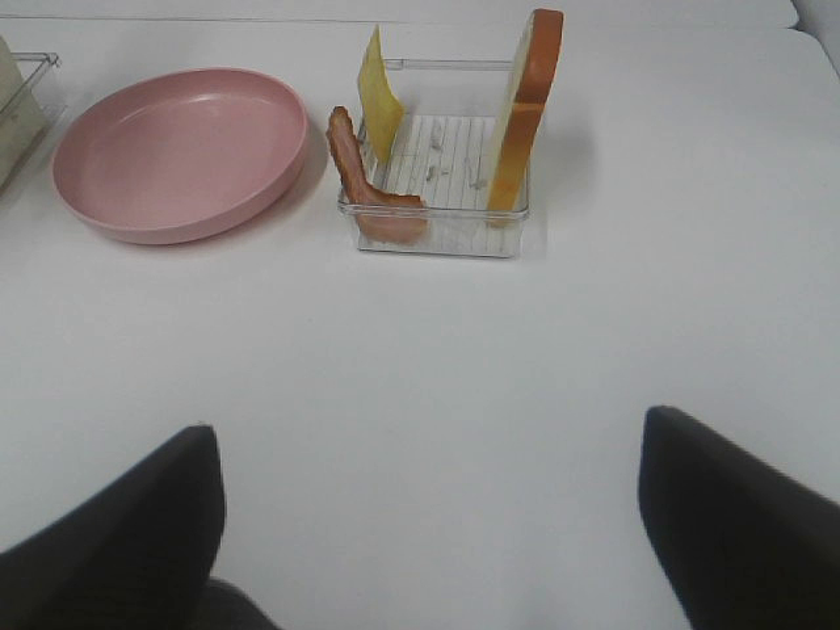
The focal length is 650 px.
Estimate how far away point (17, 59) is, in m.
0.607
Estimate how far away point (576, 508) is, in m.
0.356
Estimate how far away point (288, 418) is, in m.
0.402
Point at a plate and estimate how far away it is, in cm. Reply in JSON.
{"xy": [176, 158], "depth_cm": 56.1}
